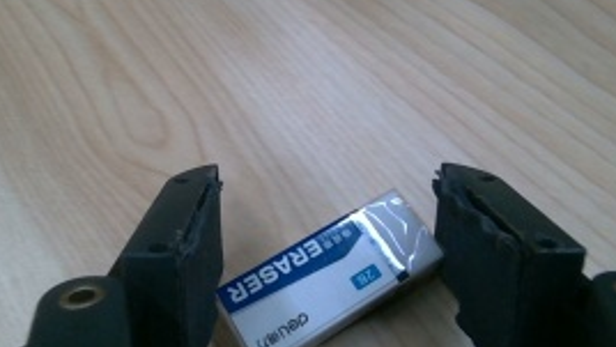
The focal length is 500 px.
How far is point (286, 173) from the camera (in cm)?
12.0
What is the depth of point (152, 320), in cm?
6.3
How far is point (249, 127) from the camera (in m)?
0.127
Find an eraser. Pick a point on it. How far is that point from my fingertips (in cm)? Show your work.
Where the fingertips would meet: at (328, 196), depth ≈ 11.2 cm
Eraser: at (329, 281), depth ≈ 8.4 cm
Forward = object depth - fingertip depth = 8.4 - 11.2 = -2.8 cm
Right of the fingertips ≈ -0.2 cm
Down from the fingertips ≈ 1.3 cm
Distance = sqrt(forward^2 + right^2 + down^2) = sqrt((-2.8)^2 + (-0.2)^2 + 1.3^2) = 3.1 cm
